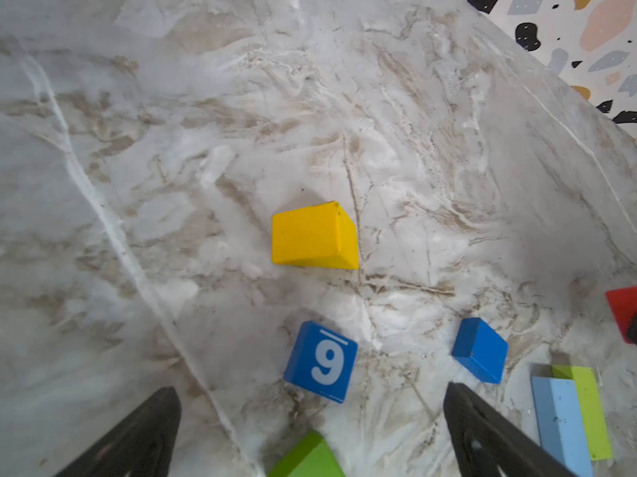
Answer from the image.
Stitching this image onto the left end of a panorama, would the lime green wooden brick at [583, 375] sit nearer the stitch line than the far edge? yes
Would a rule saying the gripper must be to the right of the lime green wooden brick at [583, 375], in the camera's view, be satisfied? no
